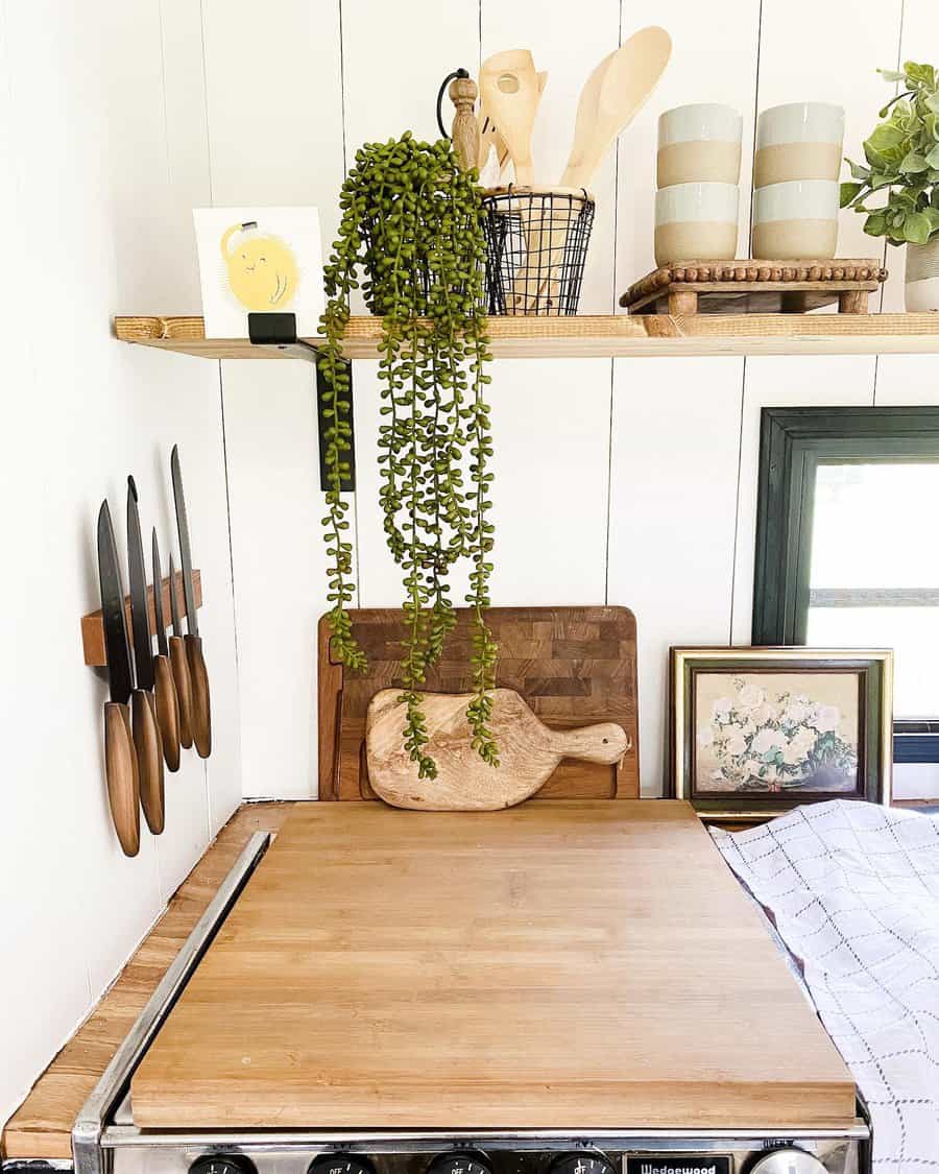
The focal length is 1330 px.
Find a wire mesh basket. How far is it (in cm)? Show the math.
Position in the image: (535, 247)
Opposite edges: (526, 312), (545, 188)
Span in the image = sqrt((545 - 526)^2 + (312 - 188)^2) = 125 px
Physical span ≈ 12.1 cm
Depth = focal length * physical span / span in the image = 1330 * 12.1 / 125 = 128.7 cm
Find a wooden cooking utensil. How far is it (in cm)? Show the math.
Position in the image: (592, 146)
Opposite edges: (516, 312), (650, 26)
Span in the image = sqrt((650 - 516)^2 + (312 - 26)^2) = 316 px
Physical span ≈ 30.8 cm
Depth = focal length * physical span / span in the image = 1330 * 30.8 / 316 = 129.6 cm
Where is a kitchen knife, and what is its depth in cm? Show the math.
Position in the image: (144, 674)
Opposite edges: (130, 477), (155, 833)
Span in the image = sqrt((155 - 130)^2 + (833 - 477)^2) = 357 px
Physical span ≈ 33.2 cm
Depth = focal length * physical span / span in the image = 1330 * 33.2 / 357 = 123.7 cm
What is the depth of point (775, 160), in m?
1.285
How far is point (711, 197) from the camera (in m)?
1.281
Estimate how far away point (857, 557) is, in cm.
158.3
